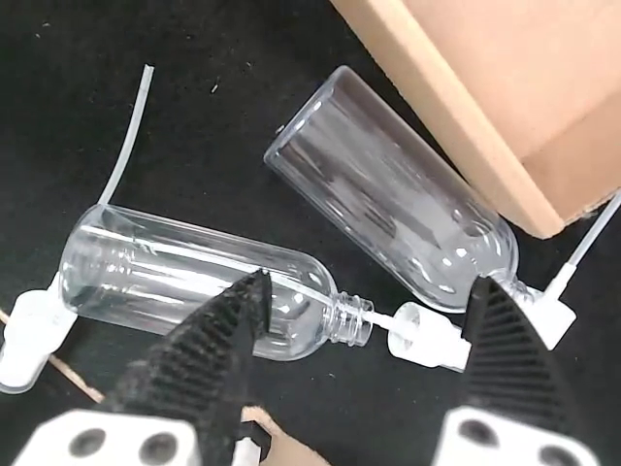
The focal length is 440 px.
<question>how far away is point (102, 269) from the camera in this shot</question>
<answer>Point (102, 269) appears at a camera distance of 0.153m.</answer>
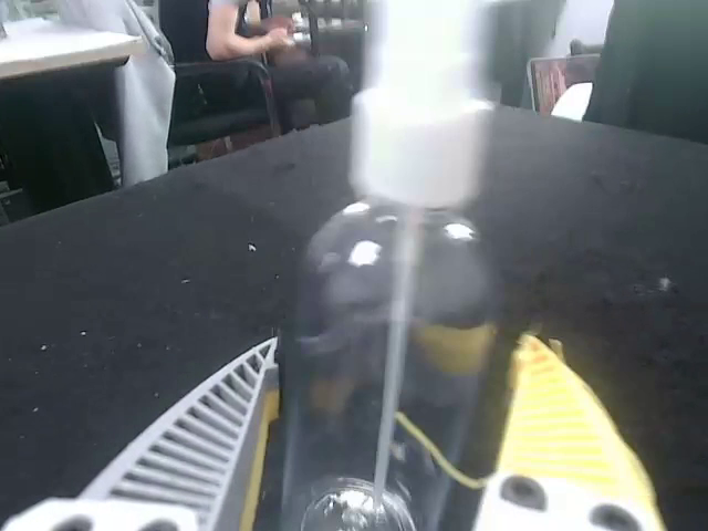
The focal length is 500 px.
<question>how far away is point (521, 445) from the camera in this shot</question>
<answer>Point (521, 445) appears at a camera distance of 0.089m.</answer>
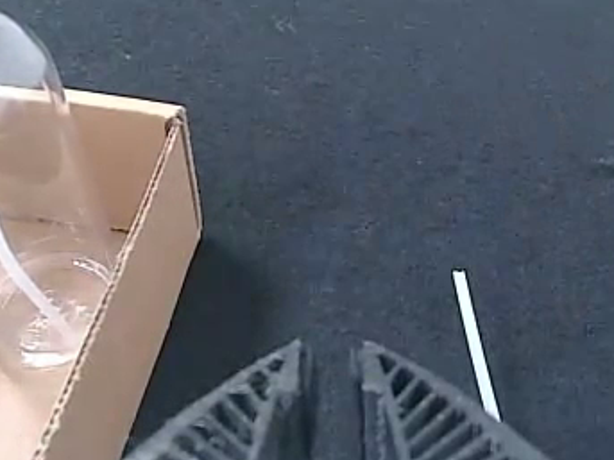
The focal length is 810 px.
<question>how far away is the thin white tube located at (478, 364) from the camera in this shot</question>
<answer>The thin white tube located at (478, 364) appears at a camera distance of 0.242m.</answer>
